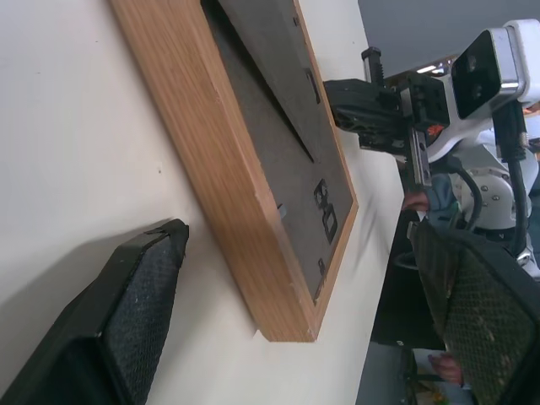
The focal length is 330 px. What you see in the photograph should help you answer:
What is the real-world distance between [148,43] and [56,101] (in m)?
0.03

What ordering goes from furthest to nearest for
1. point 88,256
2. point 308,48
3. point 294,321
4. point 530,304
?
point 308,48 > point 294,321 > point 88,256 > point 530,304

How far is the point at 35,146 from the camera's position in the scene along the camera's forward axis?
2.84 inches

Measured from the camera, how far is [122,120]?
0.300ft

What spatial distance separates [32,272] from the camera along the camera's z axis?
0.07 meters

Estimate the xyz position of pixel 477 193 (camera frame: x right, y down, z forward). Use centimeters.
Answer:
(16.4, -0.8, 26.0)

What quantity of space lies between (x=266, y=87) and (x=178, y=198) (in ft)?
0.17

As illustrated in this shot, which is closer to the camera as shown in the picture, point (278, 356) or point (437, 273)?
point (437, 273)

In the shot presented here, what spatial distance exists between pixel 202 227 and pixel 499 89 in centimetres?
17.8

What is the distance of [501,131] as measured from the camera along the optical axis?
7.96 inches

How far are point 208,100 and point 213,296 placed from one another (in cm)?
6.3

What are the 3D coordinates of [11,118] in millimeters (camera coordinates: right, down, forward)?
(-54, -18, 69)

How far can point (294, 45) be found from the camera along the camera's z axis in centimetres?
15.9

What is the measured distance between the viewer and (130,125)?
94 mm

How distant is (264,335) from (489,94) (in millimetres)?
182

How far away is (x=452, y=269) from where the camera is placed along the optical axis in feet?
0.25

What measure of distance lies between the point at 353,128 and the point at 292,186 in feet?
0.41

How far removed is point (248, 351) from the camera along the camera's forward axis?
12.5 cm

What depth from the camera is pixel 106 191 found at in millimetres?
85

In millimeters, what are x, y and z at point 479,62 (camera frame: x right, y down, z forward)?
(124, -84, 194)

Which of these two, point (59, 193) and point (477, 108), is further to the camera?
point (477, 108)

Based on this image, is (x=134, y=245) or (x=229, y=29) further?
(x=229, y=29)

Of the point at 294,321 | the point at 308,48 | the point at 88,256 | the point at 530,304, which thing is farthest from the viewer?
the point at 308,48
